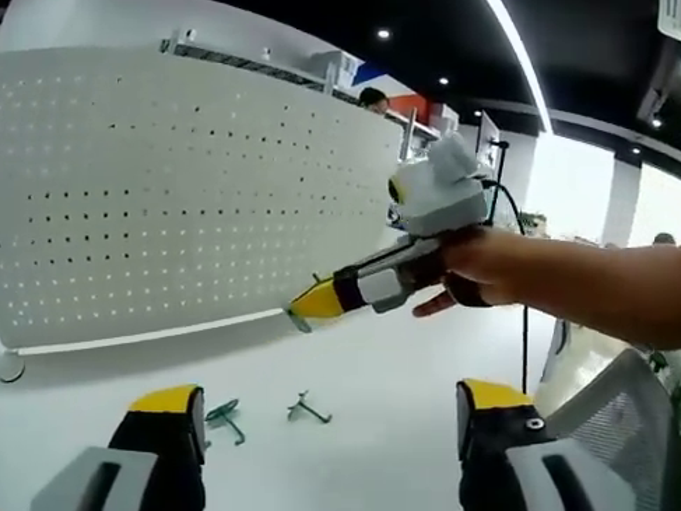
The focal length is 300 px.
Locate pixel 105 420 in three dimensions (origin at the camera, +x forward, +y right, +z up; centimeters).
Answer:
(19.4, -23.6, -17.2)

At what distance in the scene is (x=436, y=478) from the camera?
0.23m

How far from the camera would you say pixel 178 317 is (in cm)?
36.9

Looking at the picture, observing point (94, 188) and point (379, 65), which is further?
point (379, 65)

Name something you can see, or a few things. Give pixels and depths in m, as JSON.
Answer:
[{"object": "white table", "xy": [333, 494], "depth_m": 0.202}, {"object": "white pegboard mounting plate", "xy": [179, 185], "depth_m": 0.316}]

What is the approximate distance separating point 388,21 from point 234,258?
3.55 m

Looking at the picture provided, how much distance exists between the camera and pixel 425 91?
452.1 centimetres

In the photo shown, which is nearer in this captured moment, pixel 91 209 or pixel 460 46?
pixel 91 209

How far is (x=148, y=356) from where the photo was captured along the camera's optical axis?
31.2 centimetres

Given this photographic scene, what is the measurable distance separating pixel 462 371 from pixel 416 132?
4.28 meters

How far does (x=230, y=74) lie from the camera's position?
0.30 metres

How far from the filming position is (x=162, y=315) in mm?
351

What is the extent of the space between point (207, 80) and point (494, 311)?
769mm

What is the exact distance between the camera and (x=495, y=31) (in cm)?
225.2

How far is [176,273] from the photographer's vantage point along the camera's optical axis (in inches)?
13.79

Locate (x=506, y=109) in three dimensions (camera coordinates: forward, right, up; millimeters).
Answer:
(4241, 3031, 2579)

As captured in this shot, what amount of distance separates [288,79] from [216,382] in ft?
9.81

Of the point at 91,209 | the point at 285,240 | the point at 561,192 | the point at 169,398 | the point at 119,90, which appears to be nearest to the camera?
the point at 169,398
